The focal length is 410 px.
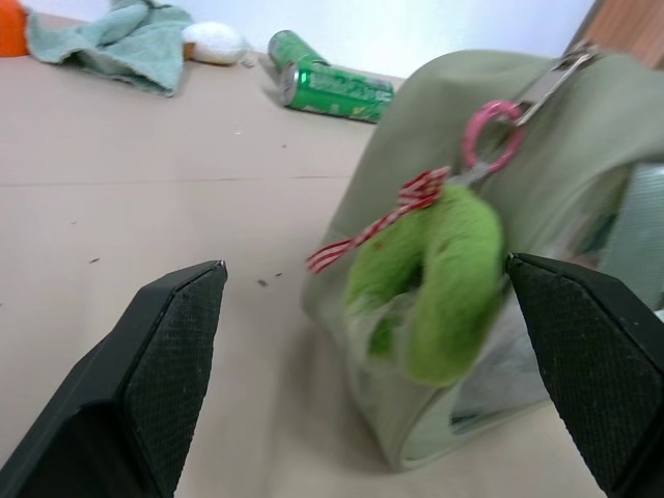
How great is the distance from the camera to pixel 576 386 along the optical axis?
7.5 cm

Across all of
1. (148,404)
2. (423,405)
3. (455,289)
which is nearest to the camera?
(148,404)

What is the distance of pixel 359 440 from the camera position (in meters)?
0.18

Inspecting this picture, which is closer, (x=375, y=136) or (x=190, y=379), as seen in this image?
(x=190, y=379)

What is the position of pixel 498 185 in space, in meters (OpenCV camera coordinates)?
(0.049, -0.019, 0.121)

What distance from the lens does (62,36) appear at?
1.325 ft

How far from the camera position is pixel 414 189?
0.12 m

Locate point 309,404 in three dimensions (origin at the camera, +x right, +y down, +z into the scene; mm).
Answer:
(-10, 69, 182)

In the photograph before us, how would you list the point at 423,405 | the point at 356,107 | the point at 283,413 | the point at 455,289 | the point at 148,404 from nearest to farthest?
the point at 148,404 → the point at 455,289 → the point at 423,405 → the point at 283,413 → the point at 356,107

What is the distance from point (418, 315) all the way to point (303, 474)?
92 mm

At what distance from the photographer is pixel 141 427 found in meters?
0.06

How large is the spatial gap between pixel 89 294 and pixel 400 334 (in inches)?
6.13

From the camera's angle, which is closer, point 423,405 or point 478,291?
point 478,291

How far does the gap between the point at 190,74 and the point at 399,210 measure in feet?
1.53

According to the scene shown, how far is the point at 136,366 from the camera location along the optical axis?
6.1 centimetres

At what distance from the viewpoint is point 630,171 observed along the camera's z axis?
110 millimetres

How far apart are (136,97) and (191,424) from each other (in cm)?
40.2

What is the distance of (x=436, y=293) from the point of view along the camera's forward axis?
0.331 ft

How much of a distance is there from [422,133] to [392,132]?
0.051 ft

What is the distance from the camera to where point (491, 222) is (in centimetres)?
10.2

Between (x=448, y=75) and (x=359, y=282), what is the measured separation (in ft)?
0.25

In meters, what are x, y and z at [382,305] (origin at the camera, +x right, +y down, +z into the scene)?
(0.014, 0.016, 0.119)
